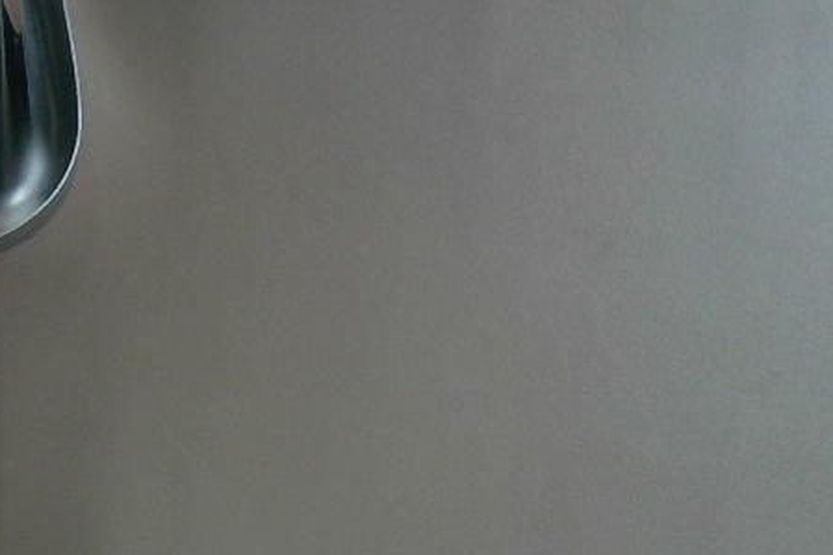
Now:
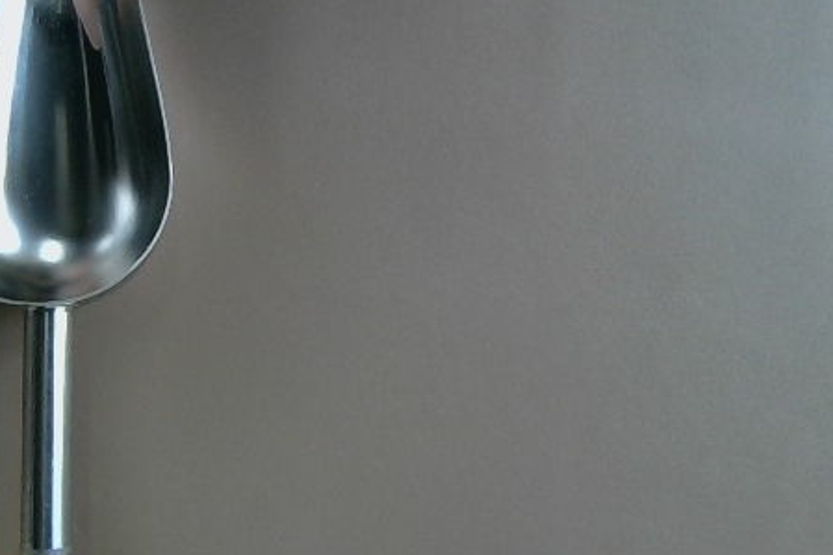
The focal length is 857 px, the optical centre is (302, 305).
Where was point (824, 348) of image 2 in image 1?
[767, 319]
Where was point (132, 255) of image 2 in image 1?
[41, 202]
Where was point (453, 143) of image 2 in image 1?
[380, 104]
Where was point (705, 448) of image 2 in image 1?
[644, 422]
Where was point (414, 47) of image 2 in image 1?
[341, 7]
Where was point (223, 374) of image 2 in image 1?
[142, 336]
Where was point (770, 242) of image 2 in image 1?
[709, 209]
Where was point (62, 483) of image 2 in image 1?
out of view
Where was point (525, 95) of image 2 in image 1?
[454, 57]
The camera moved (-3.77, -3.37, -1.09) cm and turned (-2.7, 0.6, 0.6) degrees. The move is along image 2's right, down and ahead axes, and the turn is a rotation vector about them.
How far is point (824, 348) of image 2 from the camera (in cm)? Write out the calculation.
In image 1: (767, 319)
Lens distortion: small
With the camera's turn undone = (767, 319) rotated by (2.7, -0.6, -0.6) degrees = (756, 274)
Disparity in y = 274 - 348 = -74 px
Pixels from centre = 274 - 305 = -31 px
Depth = (focal length × move down - pixels from centre × move ahead) / disparity = (857 × (-3.37) - (-31) × (-1.09)) / (-74) = (-2888.09 - 33.79) / (-74) = -2921.88 / (-74) = 39.5 cm
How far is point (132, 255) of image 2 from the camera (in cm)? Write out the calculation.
In image 1: (41, 202)
Lens distortion: small
With the camera's turn undone = (41, 202) rotated by (2.7, -0.6, -0.6) degrees = (28, 163)
Disparity in x = 28 - 132 = -104 px
Pixels from centre = 28 - 302 = -274 px
Depth = (focal length × move right - pixels from centre × move ahead) / disparity = (857 × (-3.77) - (-274) × (-1.09)) / (-104) = (-3230.89 - 298.66) / (-104) = -3529.55 / (-104) = 33.9 cm
